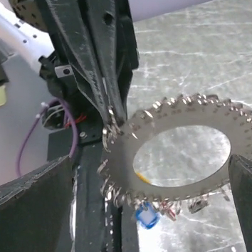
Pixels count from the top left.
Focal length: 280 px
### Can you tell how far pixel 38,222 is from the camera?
4.4in

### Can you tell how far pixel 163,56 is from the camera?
24.9in

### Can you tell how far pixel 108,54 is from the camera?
8.2in

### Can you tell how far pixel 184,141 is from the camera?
19.2in

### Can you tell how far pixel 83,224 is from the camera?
18.0in

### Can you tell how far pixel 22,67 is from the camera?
30.1in

